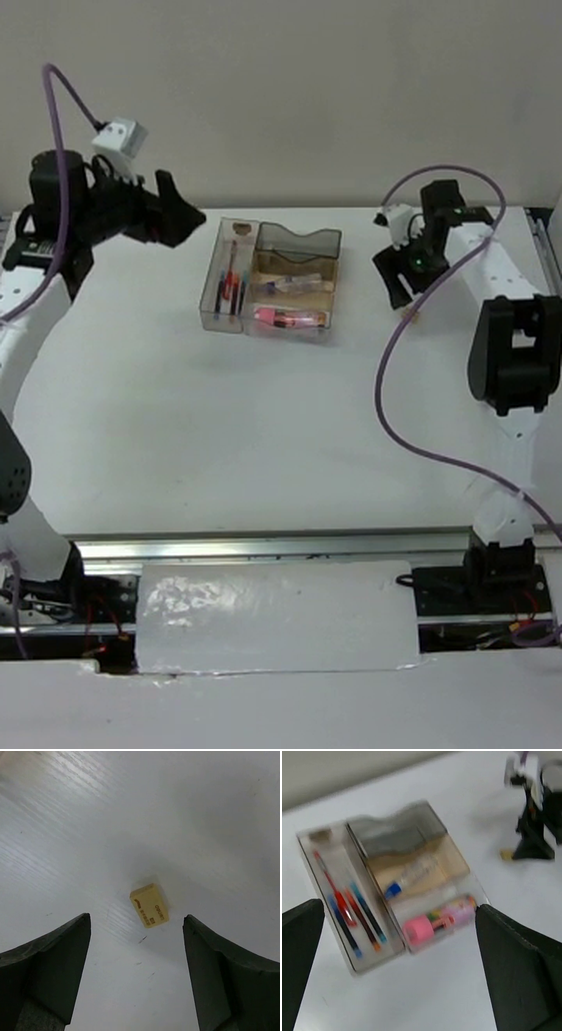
Input: Figure out whether the pink tube near (434, 924) lies left or right of the hand.
Output: Right.
